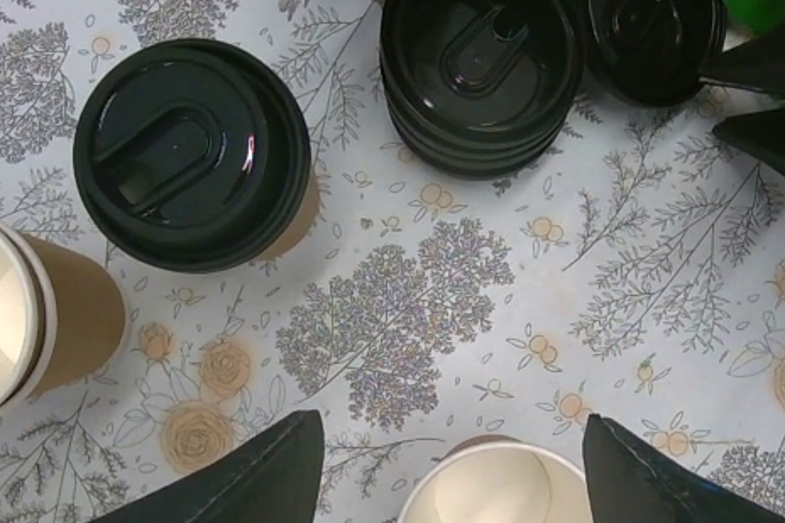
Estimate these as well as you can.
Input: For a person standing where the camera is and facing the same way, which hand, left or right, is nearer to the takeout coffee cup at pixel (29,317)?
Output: left
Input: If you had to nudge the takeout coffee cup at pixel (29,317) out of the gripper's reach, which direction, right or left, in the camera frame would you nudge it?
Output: left
